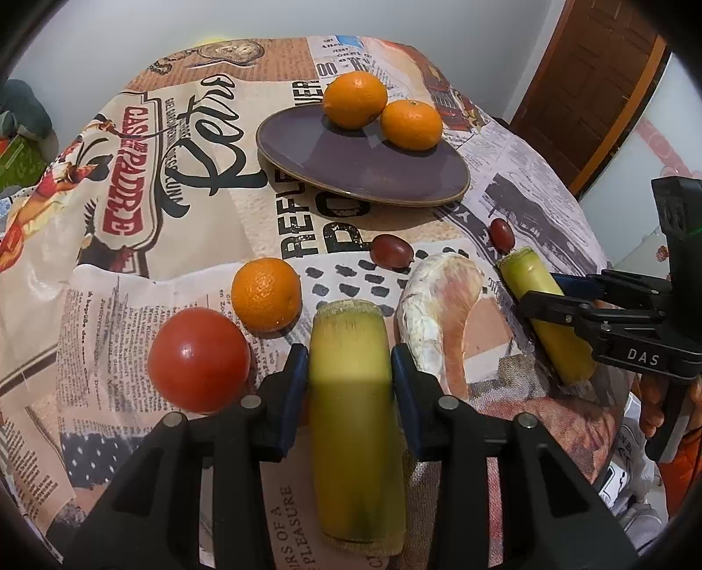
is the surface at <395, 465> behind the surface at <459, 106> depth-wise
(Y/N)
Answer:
N.
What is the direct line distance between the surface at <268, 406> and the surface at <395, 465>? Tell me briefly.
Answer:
About 2.1 in, straight-line.
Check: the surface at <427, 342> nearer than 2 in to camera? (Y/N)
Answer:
N.
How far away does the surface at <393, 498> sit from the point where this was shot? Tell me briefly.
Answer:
Looks like 3.0 in.
